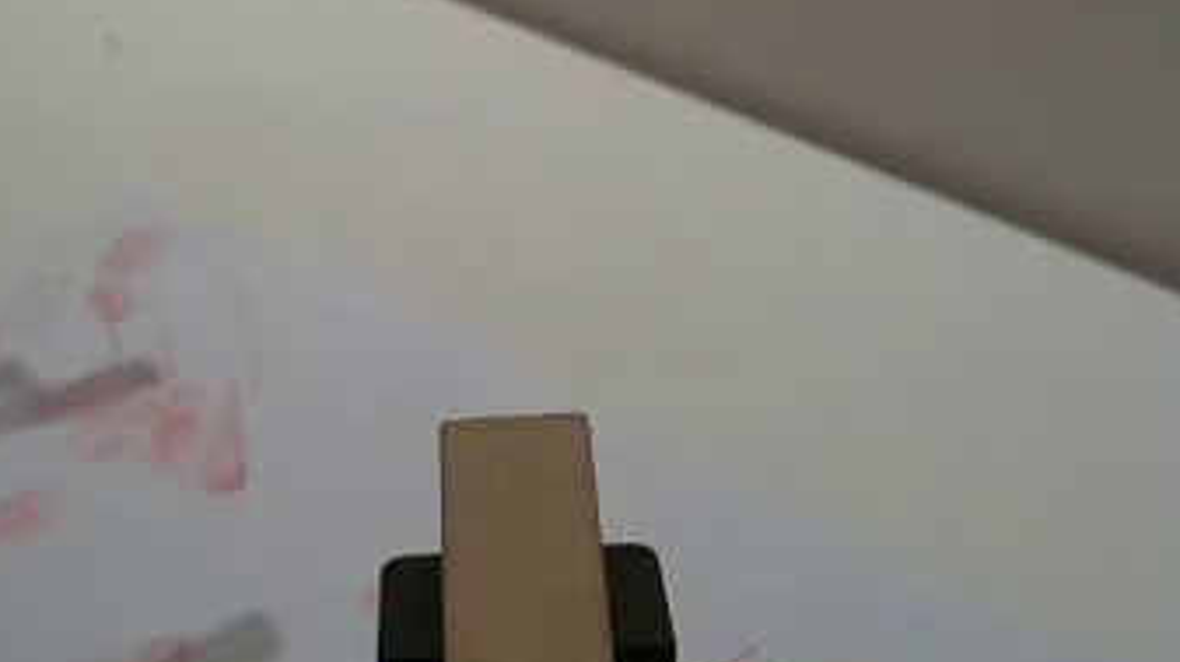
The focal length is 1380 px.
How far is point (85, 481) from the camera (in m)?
0.316
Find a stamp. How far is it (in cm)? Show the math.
Location: (519, 625)
Opposite edges: (442, 651), (613, 640)
Apparent size = sqrt((613 - 442)^2 + (651 - 640)^2) = 171 px
Physical size: about 1.8 cm
Distance = focal length * physical size / apparent size = 1380 * 1.8 / 171 = 14.5 cm
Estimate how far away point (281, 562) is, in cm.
29.8
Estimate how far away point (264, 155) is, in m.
0.399
